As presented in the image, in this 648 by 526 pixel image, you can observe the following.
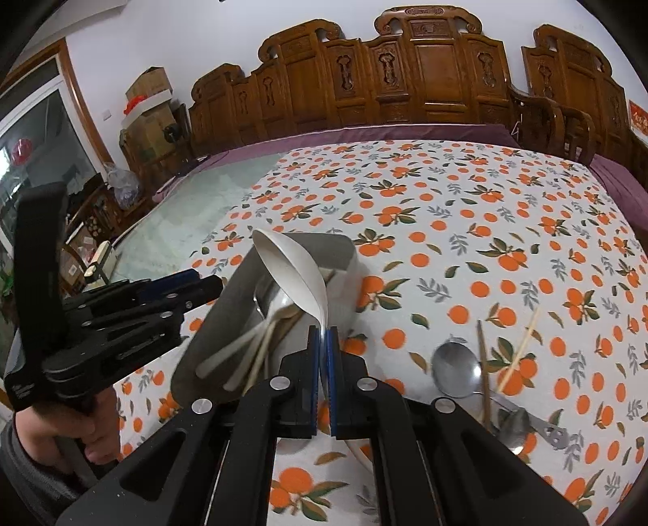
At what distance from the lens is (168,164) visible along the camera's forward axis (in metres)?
1.467

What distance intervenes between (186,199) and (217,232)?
0.369 metres

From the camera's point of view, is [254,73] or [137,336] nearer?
[137,336]

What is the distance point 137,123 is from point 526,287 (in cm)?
223.1

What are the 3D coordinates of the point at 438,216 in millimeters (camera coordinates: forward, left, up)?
(313, -160, 79)

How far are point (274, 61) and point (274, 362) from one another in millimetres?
1559

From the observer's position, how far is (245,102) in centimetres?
126.8

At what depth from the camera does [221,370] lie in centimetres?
21.6

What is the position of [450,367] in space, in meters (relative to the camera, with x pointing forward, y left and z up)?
(0.175, -0.105, -0.077)

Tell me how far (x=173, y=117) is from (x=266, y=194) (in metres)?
1.817

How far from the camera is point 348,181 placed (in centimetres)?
44.0

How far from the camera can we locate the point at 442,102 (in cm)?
85.1

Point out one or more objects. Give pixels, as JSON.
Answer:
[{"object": "big white ladle", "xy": [294, 275]}]

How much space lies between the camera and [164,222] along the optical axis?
2.019ft

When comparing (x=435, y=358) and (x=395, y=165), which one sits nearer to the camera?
(x=435, y=358)

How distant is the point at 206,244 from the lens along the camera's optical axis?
42.1 centimetres

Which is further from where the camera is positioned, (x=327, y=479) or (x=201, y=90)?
(x=201, y=90)

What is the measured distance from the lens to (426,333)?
0.209 m
